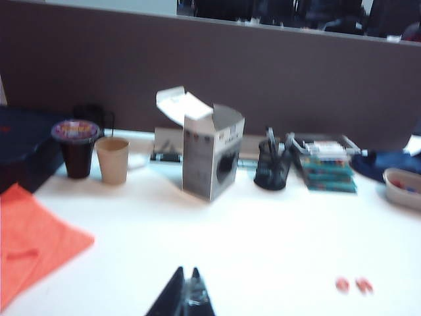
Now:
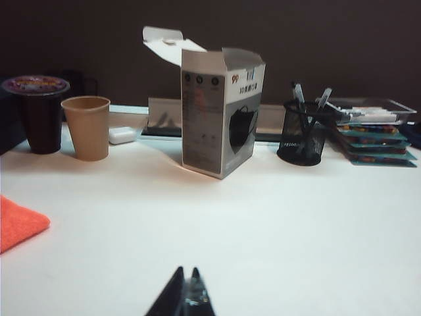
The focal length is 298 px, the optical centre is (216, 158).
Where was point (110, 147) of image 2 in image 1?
[127, 173]
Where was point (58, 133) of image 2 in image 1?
[89, 163]
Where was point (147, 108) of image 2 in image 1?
[153, 135]
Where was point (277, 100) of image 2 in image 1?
[258, 131]
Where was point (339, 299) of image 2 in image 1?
[277, 291]
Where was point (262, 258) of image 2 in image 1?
[233, 264]
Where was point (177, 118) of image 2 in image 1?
[177, 144]
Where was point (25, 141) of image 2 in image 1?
[63, 168]
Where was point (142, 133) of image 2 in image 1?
[150, 159]
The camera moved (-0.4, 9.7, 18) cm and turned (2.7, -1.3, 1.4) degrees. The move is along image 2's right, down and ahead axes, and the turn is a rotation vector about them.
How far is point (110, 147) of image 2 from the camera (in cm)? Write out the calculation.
Match in image 1: (127, 173)
Lens distortion: small
Without the rotation = (127, 173) rotated by (-2.7, 1.3, -1.4) degrees = (135, 189)
Disparity in y = 189 - 147 = 42 px
Pixels from centre = 189 - 158 = 31 px
Depth = (focal length * move down - pixels from centre * move ahead) / disparity = (298 * 9.7 - 31 * 18) / 42 = (2890.6 - 558) / 42 = 2332.6 / 42 = 55.5 cm
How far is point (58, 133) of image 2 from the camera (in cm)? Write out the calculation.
Match in image 1: (89, 163)
Lens distortion: small
Without the rotation = (89, 163) rotated by (-2.7, 1.3, -1.4) degrees = (97, 180)
Disparity in y = 180 - 133 = 47 px
Pixels from centre = 180 - 158 = 22 px
Depth = (focal length * move down - pixels from centre * move ahead) / disparity = (298 * 9.7 - 22 * 18) / 47 = (2890.6 - 396) / 47 = 2494.6 / 47 = 53.1 cm
